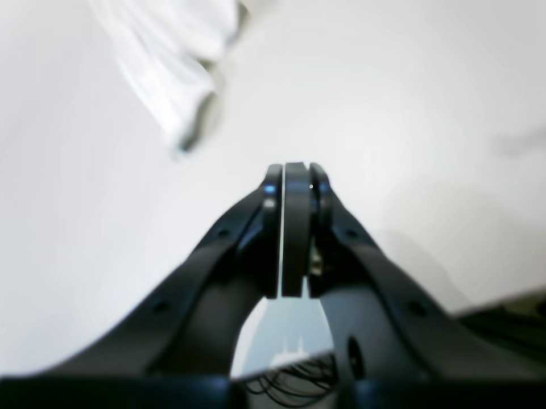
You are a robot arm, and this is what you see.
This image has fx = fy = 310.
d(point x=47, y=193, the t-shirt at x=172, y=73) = 12.1 cm
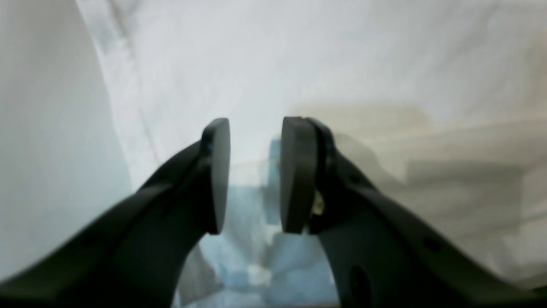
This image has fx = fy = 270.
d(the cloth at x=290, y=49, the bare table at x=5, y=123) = 20.8 cm
